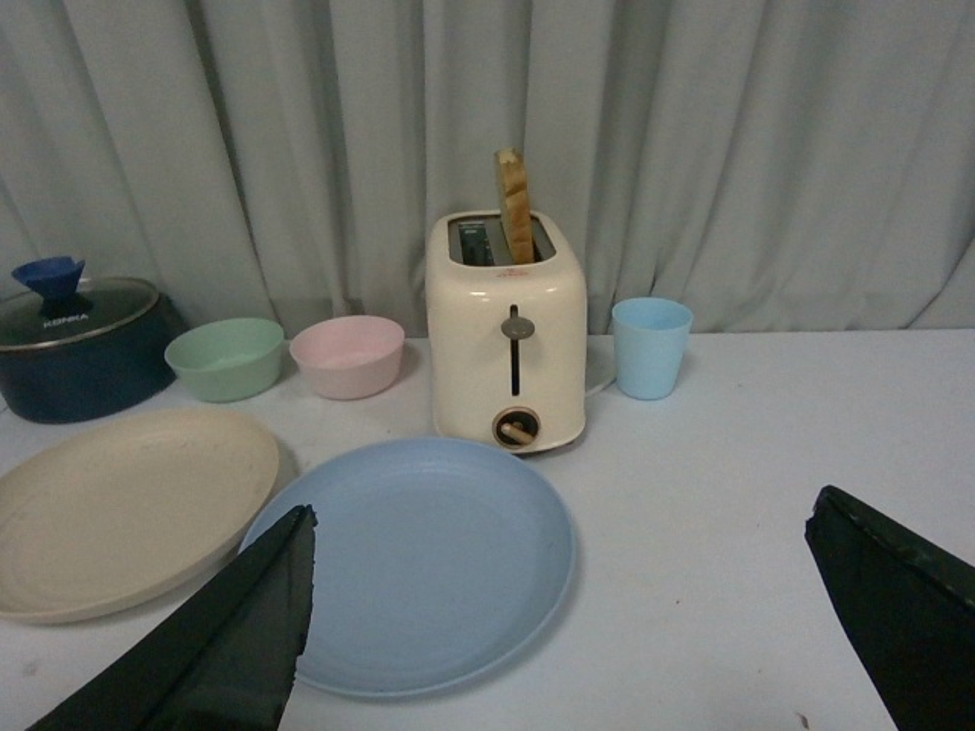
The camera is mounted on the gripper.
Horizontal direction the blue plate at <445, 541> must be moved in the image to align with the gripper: right.
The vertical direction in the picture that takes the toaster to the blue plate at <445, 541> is down.
